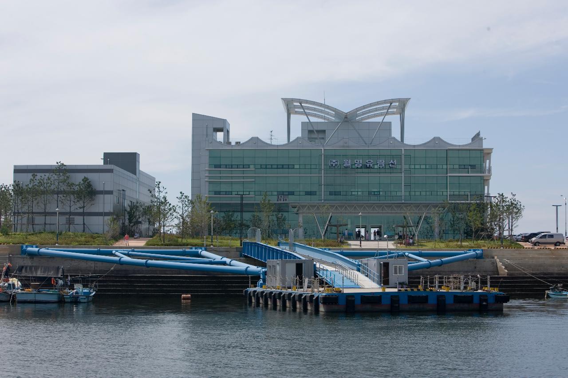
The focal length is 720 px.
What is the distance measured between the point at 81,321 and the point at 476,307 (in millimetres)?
29956

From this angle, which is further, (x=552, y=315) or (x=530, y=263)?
(x=530, y=263)

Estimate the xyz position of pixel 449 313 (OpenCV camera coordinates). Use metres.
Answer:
(12.55, 9.50, 54.88)

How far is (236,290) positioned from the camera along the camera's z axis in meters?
75.2

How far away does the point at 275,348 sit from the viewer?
40.3m

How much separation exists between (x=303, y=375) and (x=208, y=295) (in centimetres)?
4164

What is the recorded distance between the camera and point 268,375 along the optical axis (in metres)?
33.8

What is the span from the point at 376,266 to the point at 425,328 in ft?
43.9

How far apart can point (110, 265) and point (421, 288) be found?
3564 cm

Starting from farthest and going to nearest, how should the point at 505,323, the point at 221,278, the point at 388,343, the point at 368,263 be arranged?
the point at 221,278
the point at 368,263
the point at 505,323
the point at 388,343

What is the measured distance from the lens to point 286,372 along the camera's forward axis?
34.3m

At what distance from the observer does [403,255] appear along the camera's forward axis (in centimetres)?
7731

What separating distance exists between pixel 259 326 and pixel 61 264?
35929 millimetres

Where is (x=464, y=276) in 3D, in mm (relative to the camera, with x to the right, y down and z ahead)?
(19301, 9378, 77125)

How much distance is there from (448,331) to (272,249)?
3069 cm

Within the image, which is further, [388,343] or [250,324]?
[250,324]

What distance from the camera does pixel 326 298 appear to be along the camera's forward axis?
2105 inches

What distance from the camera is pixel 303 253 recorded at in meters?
77.6

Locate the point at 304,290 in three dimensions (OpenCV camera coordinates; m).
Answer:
(1.63, 8.25, 58.38)

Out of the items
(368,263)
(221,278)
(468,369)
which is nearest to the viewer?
(468,369)

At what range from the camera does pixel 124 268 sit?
252 feet

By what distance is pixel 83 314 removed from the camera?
5638 centimetres

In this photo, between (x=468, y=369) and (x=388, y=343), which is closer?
(x=468, y=369)
